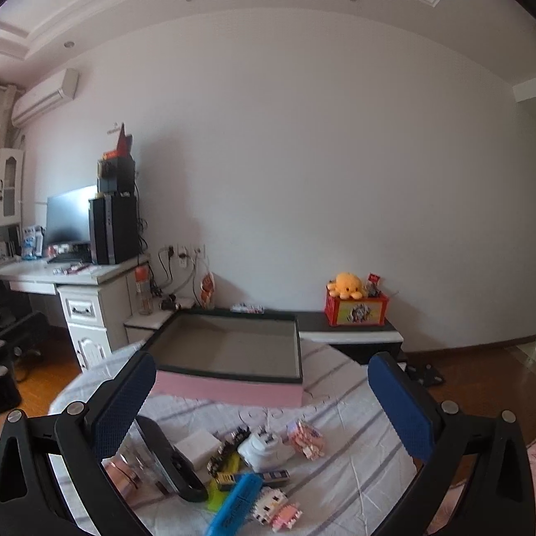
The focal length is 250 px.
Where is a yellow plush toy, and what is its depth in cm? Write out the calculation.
Position in the image: (346, 287)
Opposite edges: (345, 272), (345, 299)
Size in the image = 299 - 272 = 27 px
Real size ≈ 14.0 cm
Depth = focal length × real size / size in the image = 250 × 14.0 / 27 = 129.6 cm
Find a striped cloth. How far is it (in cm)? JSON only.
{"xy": [344, 492], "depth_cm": 19.8}
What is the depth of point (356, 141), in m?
1.253
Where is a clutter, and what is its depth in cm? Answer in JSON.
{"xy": [264, 451], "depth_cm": 23.5}
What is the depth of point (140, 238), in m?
1.466
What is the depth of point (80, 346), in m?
1.084
